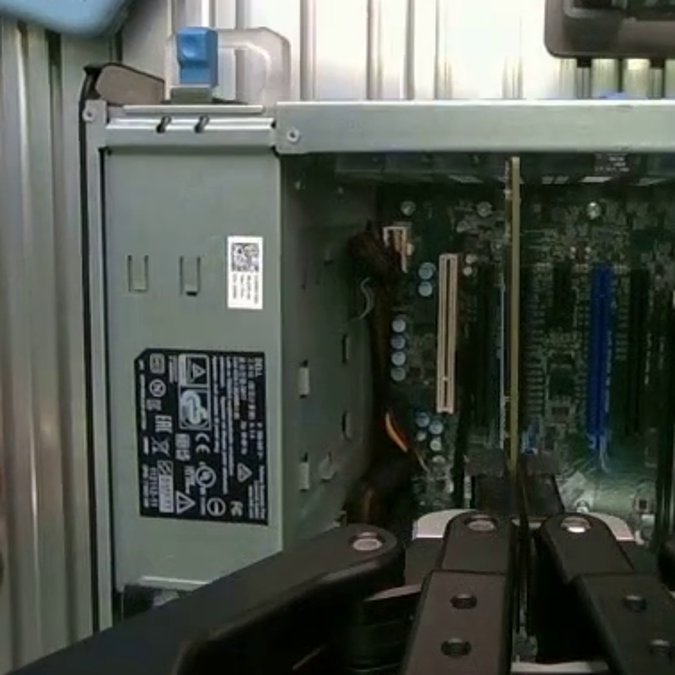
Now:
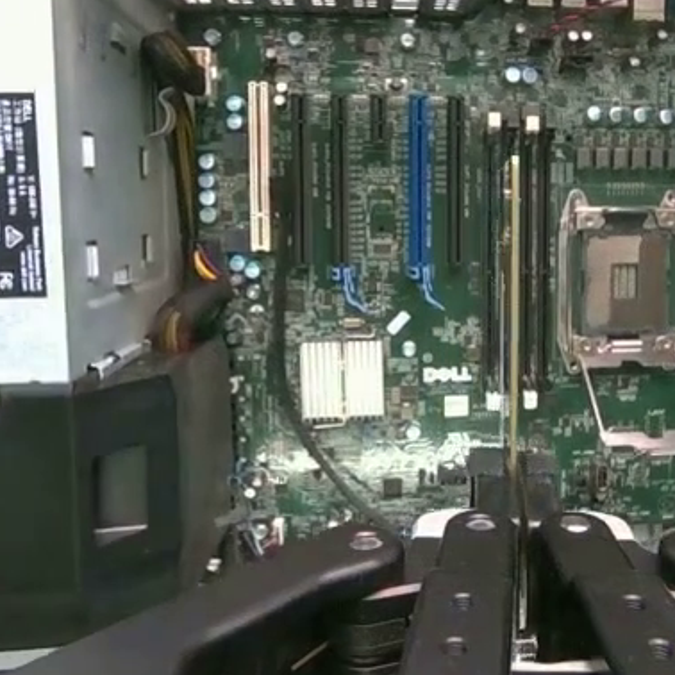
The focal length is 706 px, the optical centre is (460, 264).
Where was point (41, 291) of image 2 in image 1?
[264, 520]
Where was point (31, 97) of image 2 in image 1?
[262, 355]
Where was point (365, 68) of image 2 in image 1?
[550, 237]
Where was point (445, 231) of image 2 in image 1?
[624, 397]
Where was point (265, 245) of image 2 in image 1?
[449, 407]
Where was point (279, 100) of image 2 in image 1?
[467, 271]
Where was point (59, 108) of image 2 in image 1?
[284, 356]
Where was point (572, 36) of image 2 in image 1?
out of view
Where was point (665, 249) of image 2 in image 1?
out of view
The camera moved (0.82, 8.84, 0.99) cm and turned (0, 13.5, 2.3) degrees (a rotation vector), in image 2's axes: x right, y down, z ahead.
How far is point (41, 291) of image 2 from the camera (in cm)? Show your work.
Same point in image 1: (264, 520)
Lens distortion: small
With the camera's turn undone = (264, 520) rotated by (0, -13.5, -2.3) degrees = (81, 558)
Parallax in y = 558 − 291 = 267 px
Pixels from centre = 558 − 264 = 294 px
Depth = (focal length × move down − pixels from centre × move ahead) ÷ parallax = (706 × 8.84 − 294 × 0.99) ÷ 267 = (6241.04 − 291.06) ÷ 267 = 5949.98 ÷ 267 = 22.3 cm
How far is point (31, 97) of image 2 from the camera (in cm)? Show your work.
Same point in image 1: (262, 355)
Lens distortion: small
With the camera's turn undone = (262, 355) rotated by (0, -13.5, -2.3) degrees = (70, 377)
Parallax in y = 377 − 97 = 280 px
Pixels from centre = 377 − 264 = 113 px
Depth = (focal length × move down − pixels from centre × move ahead) ÷ parallax = (706 × 8.84 − 113 × 0.99) ÷ 280 = (6241.04 − 111.87) ÷ 280 = 6129.17 ÷ 280 = 21.9 cm
